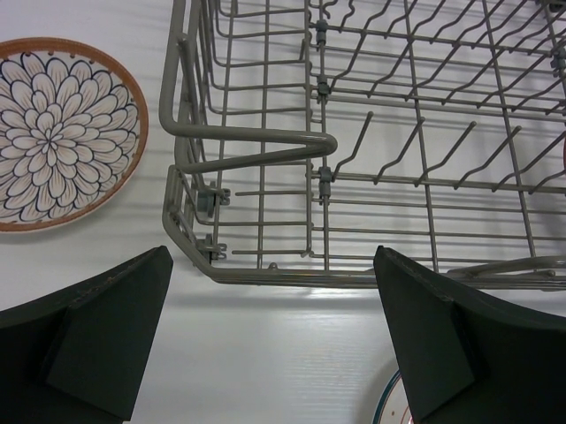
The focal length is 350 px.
Q: Say how far point [261, 47] is from point [263, 312]. I need it in centimetres.
A: Somewhere around 31 centimetres.
Q: Say how far point [19, 326] is from point [133, 354]. I need it in centimetres.
A: Somewhere around 5 centimetres.
Q: Say how far point [57, 370] is from point [493, 105]. I need it in centimetres.
A: Somewhere around 50 centimetres.
Q: Is point [493, 105] nearer to the camera than point [19, 326], or the other way round?
A: Point [19, 326] is nearer the lens.
